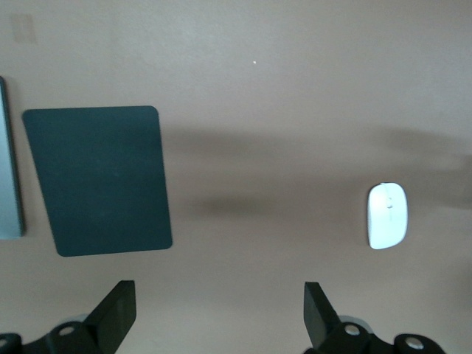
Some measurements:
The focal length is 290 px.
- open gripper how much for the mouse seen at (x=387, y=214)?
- 2.6 in
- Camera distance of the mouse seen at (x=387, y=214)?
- 16.8 in or so.
